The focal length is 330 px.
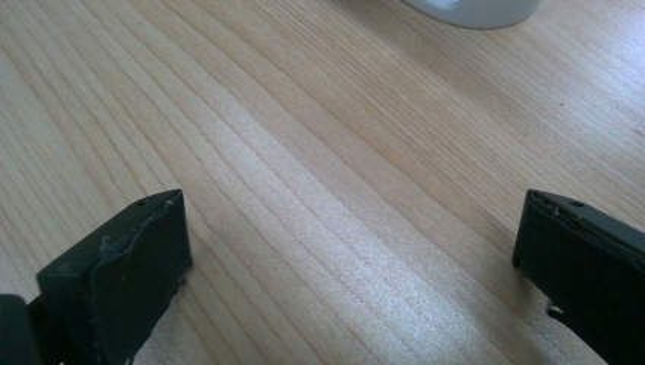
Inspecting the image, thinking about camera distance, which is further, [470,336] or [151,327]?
[470,336]

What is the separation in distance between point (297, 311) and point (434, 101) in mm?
90

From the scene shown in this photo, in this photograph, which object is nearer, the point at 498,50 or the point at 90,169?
the point at 90,169

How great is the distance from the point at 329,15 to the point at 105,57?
9.6 centimetres

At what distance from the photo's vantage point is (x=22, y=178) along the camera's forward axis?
11.2 centimetres

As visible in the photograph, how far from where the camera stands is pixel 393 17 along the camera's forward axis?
0.145 meters

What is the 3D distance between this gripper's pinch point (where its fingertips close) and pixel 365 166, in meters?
0.015

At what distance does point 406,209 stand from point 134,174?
0.304 feet

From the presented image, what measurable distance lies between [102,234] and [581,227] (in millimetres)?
95

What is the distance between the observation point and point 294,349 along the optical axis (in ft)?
0.294

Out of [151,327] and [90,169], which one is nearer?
[151,327]

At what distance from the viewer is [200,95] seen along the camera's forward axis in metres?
0.127

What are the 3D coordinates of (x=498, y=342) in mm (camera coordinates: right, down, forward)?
(49, 44, 90)

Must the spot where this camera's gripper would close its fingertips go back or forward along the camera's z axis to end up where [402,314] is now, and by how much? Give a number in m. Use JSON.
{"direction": "back", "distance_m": 0.019}

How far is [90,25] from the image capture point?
0.144 m

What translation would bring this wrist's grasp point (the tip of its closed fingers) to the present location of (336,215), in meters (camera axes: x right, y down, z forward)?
(-0.004, 0.002, -0.006)

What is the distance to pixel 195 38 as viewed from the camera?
0.460ft

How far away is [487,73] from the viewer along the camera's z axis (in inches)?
5.16

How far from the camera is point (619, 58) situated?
0.134 meters

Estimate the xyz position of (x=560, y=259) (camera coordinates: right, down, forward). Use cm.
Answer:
(5.2, 1.7, 7.2)

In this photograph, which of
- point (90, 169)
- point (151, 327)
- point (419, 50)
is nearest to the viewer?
point (151, 327)

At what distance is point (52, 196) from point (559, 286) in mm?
148

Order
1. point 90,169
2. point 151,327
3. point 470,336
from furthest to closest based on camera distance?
point 90,169 → point 470,336 → point 151,327

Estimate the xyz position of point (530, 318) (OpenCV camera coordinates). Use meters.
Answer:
(0.059, 0.038, 0.092)

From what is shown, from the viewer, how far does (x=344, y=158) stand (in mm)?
115

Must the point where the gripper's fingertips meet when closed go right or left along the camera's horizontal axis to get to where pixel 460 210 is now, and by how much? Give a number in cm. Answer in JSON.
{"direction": "right", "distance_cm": 3.6}

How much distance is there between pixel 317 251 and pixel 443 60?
94 millimetres
